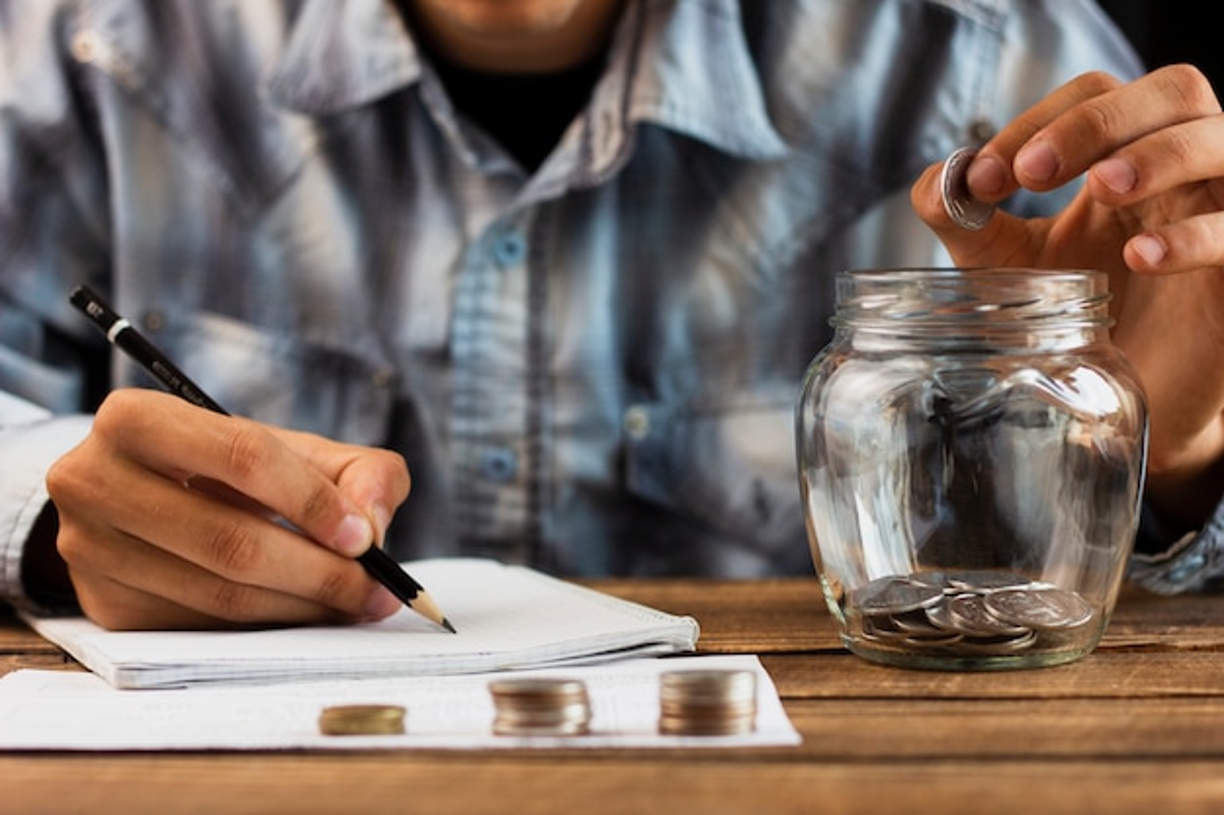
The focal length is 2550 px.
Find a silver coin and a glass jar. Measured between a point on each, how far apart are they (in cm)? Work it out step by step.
Silver coin: at (1039, 608), depth: about 64.3 cm
Glass jar: at (972, 464), depth: about 64.1 cm
Difference across the image: about 4.0 cm
Depth difference = 64.3 - 64.1 = 0.2 cm
Distance = sqrt(difference across the image^2 + depth difference^2) = sqrt(4.0^2 + 0.2^2) = 4.0 cm
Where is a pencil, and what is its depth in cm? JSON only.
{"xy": [204, 399], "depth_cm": 70.2}
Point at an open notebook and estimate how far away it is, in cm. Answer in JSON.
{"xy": [395, 642], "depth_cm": 65.9}
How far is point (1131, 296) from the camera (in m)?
0.766
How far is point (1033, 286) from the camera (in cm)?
63.5
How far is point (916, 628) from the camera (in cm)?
64.0
